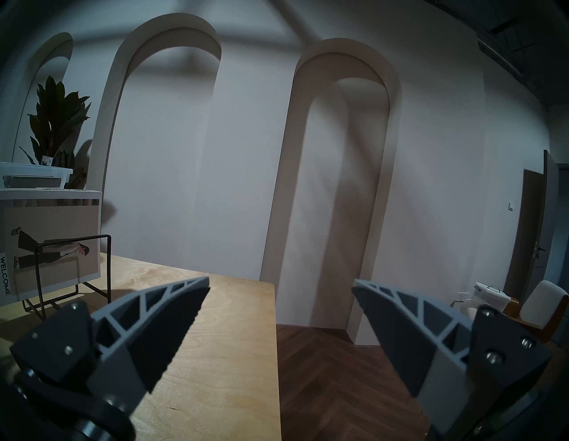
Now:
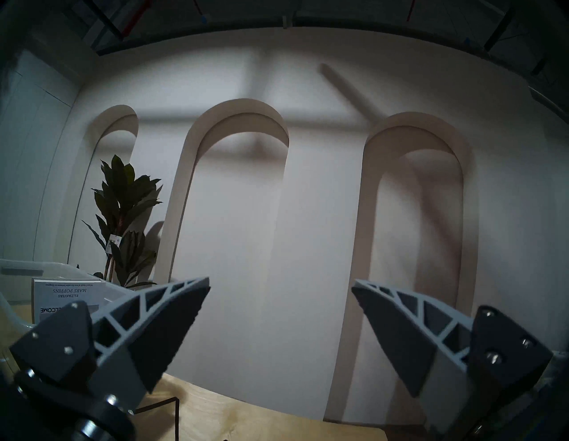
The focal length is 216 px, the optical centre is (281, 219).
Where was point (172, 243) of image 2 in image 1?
[102, 163]
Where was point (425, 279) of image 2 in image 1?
[344, 198]
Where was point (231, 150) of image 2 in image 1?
[163, 65]
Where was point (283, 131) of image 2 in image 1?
[217, 45]
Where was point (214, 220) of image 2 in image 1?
[143, 138]
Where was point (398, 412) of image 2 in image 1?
[320, 316]
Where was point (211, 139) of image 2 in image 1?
[142, 54]
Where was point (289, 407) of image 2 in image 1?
hidden
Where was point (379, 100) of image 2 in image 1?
[316, 24]
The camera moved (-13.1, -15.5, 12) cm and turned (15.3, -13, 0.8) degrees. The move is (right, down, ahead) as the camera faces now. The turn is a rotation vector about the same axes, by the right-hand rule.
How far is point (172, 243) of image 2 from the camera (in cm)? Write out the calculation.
Same point in image 1: (102, 163)
Lens distortion: too large to triangulate
Depth by eye ≈ 158.1 cm
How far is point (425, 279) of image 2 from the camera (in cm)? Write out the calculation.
Same point in image 1: (344, 198)
Lens distortion: too large to triangulate
Depth by eye ≈ 134.9 cm
